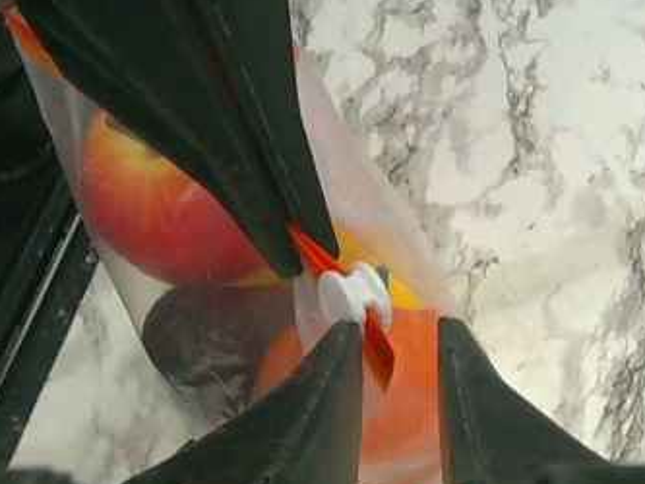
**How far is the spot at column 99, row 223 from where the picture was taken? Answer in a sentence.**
The distance from the camera to the spot at column 99, row 223 is 26.2 cm.

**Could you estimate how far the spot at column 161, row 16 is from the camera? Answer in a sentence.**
In this image, the depth of the spot at column 161, row 16 is roughly 13.5 cm.

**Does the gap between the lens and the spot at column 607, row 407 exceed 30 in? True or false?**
false

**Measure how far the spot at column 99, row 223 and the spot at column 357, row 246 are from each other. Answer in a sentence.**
Measured in 3D, the distance from the spot at column 99, row 223 to the spot at column 357, row 246 is 10.2 cm.

